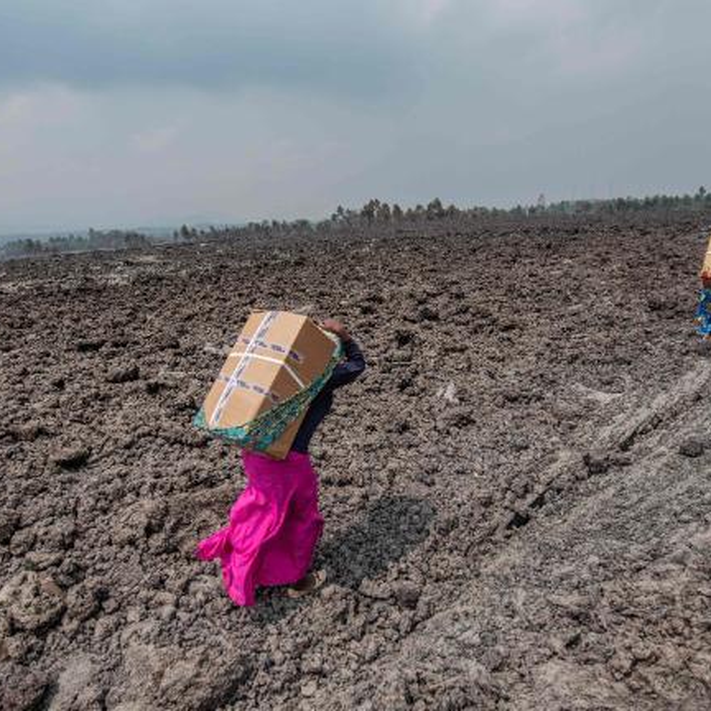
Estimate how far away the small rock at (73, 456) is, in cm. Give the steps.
Edges: (50, 459), (90, 456)
Physical span: about 35.9 cm
Apparent span = sqrt((90 - 50)^2 + (459 - 456)^2) = 40 px
Focal length: about 590 px
Depth = focal length * physical span / apparent span = 590 * 35.9 / 40 = 529.5 cm
